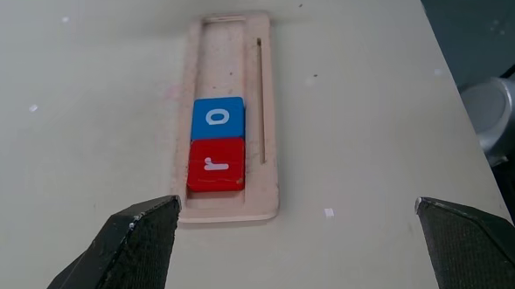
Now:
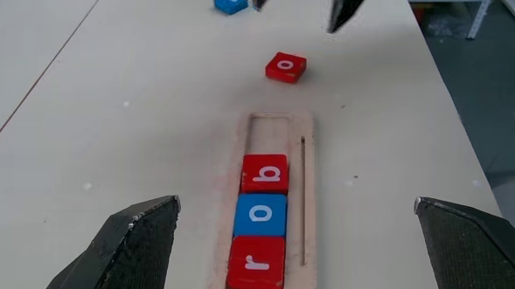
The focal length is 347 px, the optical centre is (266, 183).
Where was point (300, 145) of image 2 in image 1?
[256, 47]
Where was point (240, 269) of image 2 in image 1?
[200, 171]
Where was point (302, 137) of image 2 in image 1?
[259, 39]
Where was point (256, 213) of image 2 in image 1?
[213, 117]
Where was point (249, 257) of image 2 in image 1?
[208, 159]
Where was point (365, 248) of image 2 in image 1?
[327, 142]
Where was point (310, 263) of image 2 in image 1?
[271, 160]
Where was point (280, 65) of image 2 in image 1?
out of view
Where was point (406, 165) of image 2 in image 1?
[367, 59]
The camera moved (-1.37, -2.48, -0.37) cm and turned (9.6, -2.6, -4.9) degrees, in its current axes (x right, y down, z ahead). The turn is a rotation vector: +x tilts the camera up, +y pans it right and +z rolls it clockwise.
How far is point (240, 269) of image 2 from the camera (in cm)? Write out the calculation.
In image 1: (200, 171)
Lens distortion: small
Corrected for the turn = (200, 171) rotated by (-9.6, 2.6, 4.9) degrees = (215, 224)
Disparity in y = 224 − 269 = -45 px
Pixels from centre = 224 − 183 = 41 px
Depth = (focal length × move down − pixels from centre × move ahead) ÷ disparity = (347 × (-2.48) − 41 × (-0.37)) ÷ (-45) = (-860.56 − (-15.17)) ÷ (-45) = -845.39 ÷ (-45) = 18.8 cm
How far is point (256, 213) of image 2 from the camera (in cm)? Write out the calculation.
In image 1: (213, 117)
Lens distortion: small
Corrected for the turn = (213, 117) rotated by (-9.6, 2.6, 4.9) degrees = (233, 173)
Disparity in y = 173 − 213 = -40 px
Pixels from centre = 173 − 183 = -10 px
Depth = (focal length × move down − pixels from centre × move ahead) ÷ disparity = (347 × (-2.48) − (-10) × (-0.37)) ÷ (-40) = (-860.56 − 3.7) ÷ (-40) = -864.26 ÷ (-40) = 21.6 cm
